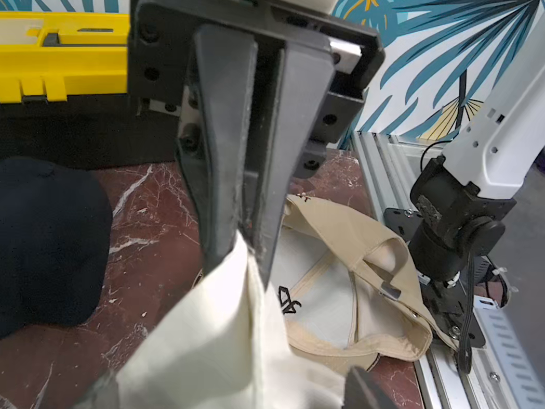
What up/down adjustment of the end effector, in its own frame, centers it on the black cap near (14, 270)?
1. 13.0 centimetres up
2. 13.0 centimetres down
2
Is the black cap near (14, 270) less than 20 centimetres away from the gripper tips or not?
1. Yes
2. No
2
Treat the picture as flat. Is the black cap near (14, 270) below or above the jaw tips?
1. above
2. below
1
